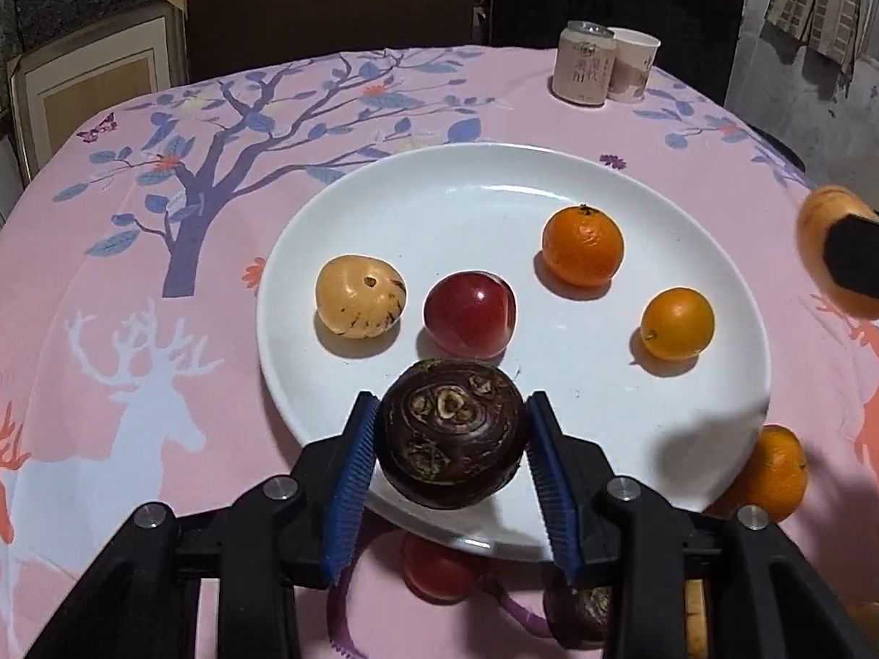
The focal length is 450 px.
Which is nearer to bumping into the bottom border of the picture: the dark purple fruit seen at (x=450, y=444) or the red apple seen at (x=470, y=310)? the dark purple fruit
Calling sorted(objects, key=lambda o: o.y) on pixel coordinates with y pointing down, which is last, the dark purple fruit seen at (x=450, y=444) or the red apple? the dark purple fruit
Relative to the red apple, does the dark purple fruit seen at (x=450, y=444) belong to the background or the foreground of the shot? the foreground
